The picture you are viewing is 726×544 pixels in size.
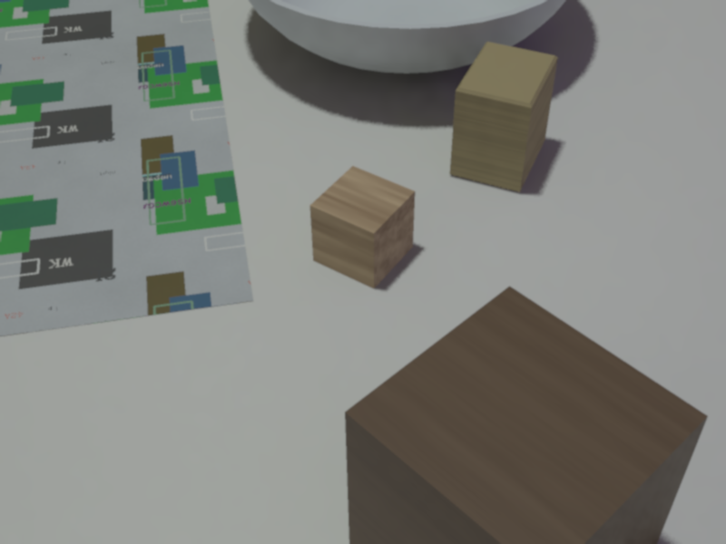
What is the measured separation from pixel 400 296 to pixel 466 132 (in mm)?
70

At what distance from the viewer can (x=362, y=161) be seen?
1.231 feet

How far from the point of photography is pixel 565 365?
22.5 centimetres

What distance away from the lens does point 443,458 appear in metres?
0.207

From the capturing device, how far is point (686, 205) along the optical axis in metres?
0.355

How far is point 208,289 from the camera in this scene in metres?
0.325

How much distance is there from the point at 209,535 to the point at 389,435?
75 mm

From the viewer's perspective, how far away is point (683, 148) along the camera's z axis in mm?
380

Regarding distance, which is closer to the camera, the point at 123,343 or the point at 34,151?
the point at 123,343

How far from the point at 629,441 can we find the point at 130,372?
6.25 inches

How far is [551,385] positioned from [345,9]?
28.0 cm

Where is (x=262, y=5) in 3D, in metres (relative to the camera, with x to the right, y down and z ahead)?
(-0.040, -0.107, 0.384)

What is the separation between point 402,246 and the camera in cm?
33.2

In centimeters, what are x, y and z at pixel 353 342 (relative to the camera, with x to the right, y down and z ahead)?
(-0.3, 2.3, 30.8)

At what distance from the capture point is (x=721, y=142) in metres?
0.382

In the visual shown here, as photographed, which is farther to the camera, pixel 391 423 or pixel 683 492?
pixel 683 492

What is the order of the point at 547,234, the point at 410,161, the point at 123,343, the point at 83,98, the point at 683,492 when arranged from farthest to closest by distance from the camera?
the point at 83,98 > the point at 410,161 > the point at 547,234 > the point at 123,343 > the point at 683,492
